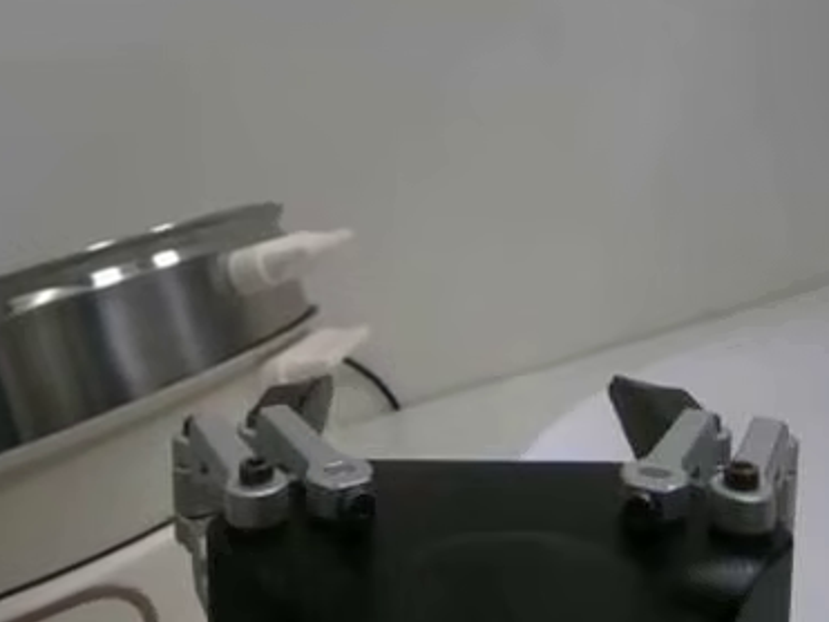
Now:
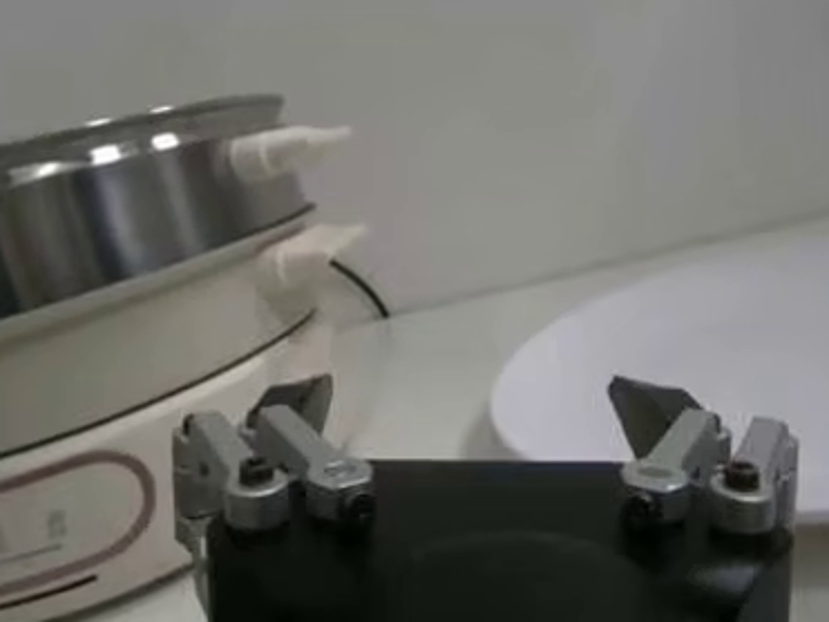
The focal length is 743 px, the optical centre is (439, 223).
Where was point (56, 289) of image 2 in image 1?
[58, 417]
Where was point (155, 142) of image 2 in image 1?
[156, 260]
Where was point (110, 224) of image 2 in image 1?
[112, 347]
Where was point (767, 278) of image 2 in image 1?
[780, 356]
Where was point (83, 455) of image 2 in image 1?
[85, 591]
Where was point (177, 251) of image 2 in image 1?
[180, 369]
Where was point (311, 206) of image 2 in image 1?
[314, 310]
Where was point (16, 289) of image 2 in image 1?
[17, 420]
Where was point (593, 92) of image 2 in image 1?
[590, 175]
